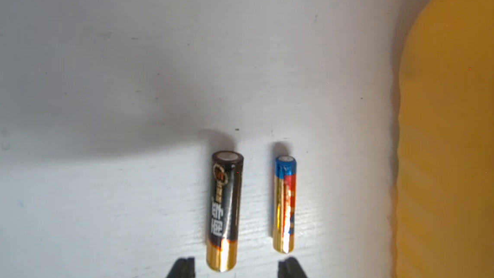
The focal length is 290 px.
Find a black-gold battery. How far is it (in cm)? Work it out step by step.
Location: (225, 215)
Edge pixels: (221, 271), (228, 150)
Span in pixels = √((228 − 221)² + (271 − 150)²) = 121 px
Actual span ≈ 5.1 cm
Distance from the camera = focal length × actual span / span in pixels = 290 × 5.1 / 121 = 12.2 cm
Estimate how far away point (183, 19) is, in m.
0.12
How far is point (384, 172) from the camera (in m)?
0.15
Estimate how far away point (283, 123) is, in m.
0.13
